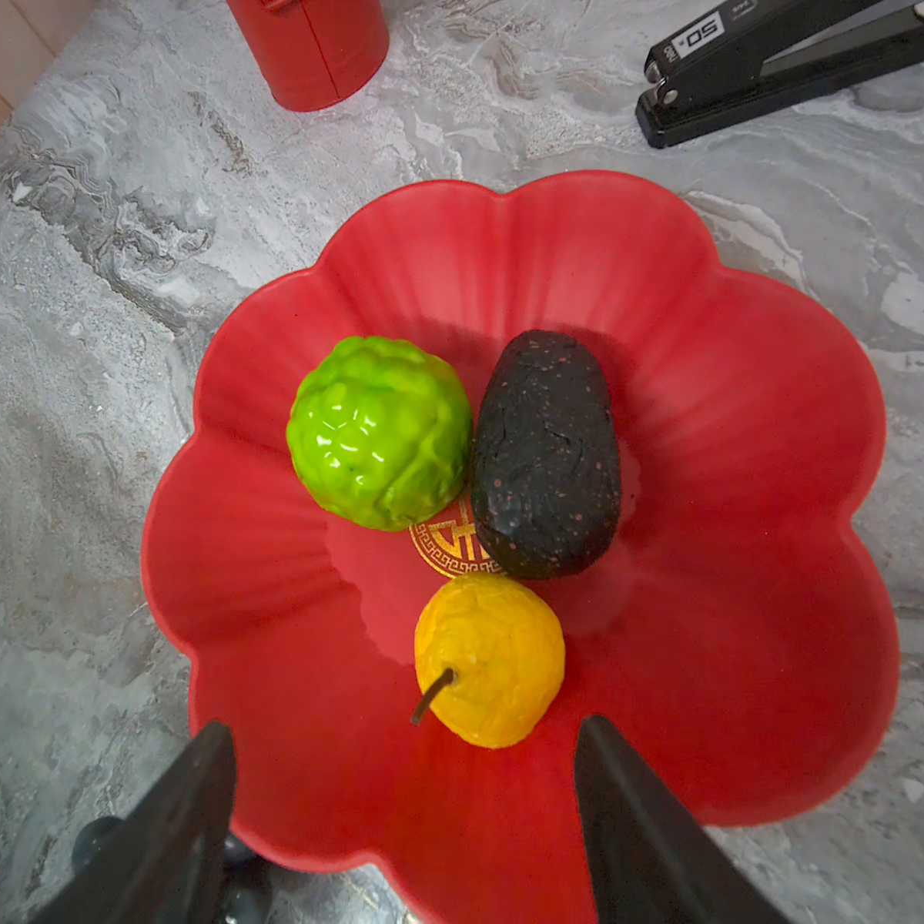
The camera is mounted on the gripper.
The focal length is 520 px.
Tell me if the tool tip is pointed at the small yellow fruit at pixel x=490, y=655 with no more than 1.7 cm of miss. No.
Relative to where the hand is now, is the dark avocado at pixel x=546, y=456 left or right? Right.
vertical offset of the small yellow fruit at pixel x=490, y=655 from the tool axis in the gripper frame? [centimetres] Down by 3.1 cm.
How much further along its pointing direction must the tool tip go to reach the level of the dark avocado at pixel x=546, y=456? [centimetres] About 8.7 cm.
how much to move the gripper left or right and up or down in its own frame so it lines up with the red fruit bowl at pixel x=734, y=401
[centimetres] Right by 12.1 cm, up by 2.0 cm.
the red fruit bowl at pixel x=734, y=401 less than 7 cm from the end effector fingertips No.
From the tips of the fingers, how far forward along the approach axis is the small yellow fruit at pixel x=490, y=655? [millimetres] About 49 mm.
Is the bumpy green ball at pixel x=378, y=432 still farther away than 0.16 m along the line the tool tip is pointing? No.
